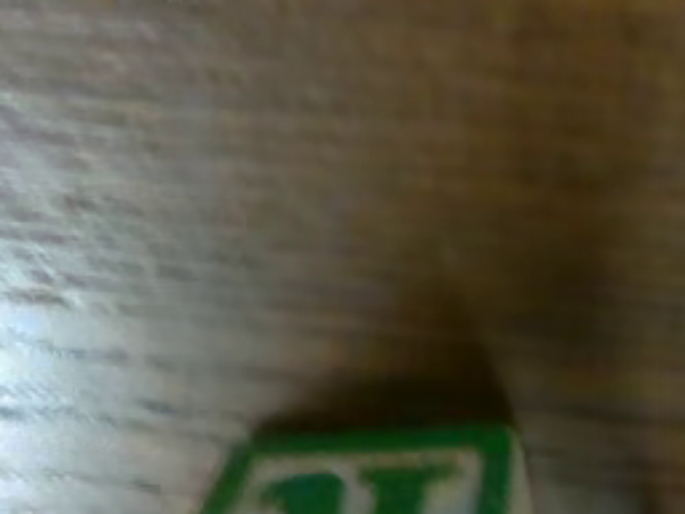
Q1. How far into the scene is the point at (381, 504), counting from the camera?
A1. 7.8cm

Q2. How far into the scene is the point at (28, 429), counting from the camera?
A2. 9.7cm

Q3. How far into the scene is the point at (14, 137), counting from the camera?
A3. 8.0cm

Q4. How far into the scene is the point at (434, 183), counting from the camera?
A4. 7.3cm

